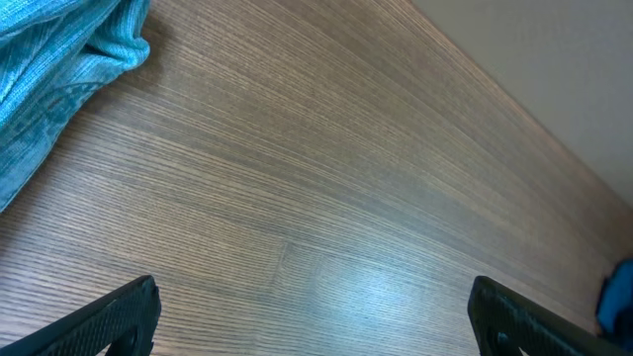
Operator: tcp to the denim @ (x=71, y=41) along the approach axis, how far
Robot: ~9.8 cm
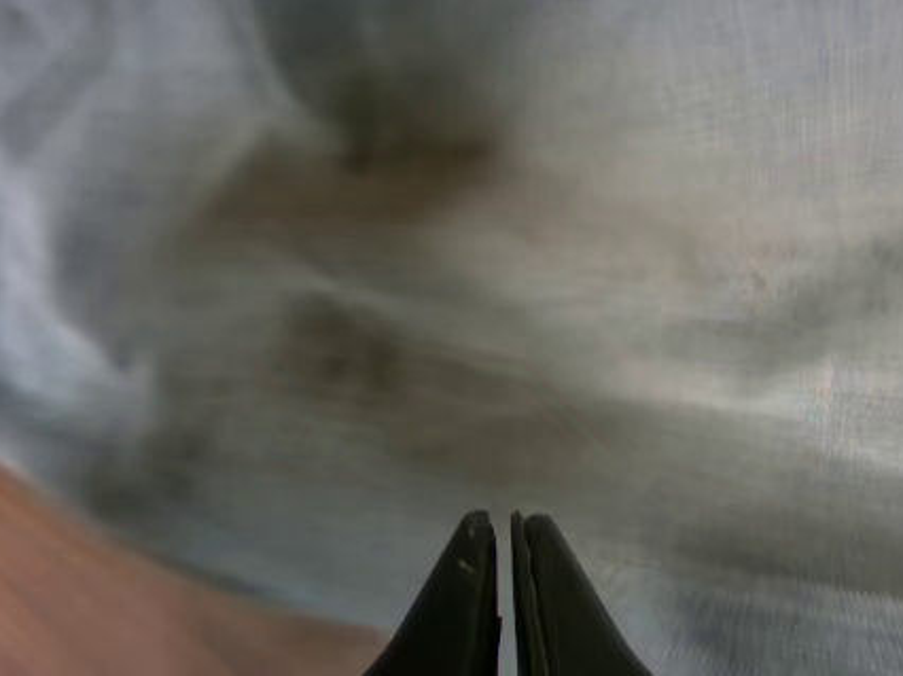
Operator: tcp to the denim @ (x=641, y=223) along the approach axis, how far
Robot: ~6.9 cm
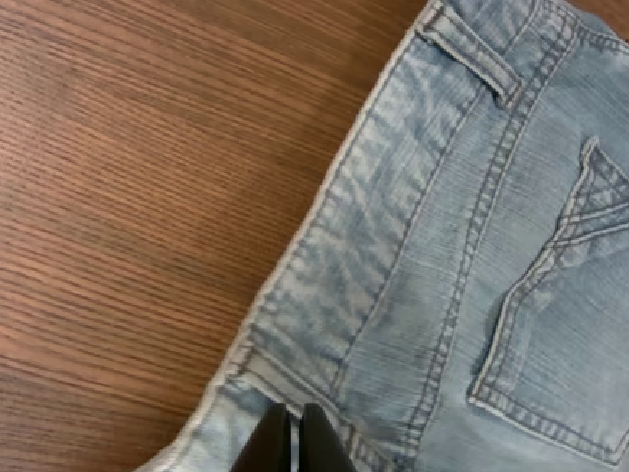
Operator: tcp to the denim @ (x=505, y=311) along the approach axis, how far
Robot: ~11.0 cm
